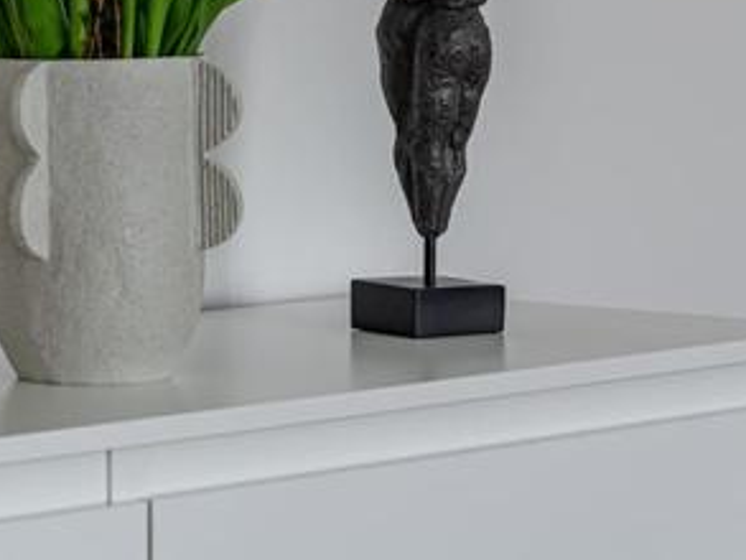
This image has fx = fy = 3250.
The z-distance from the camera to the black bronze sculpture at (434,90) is 8.9 feet.
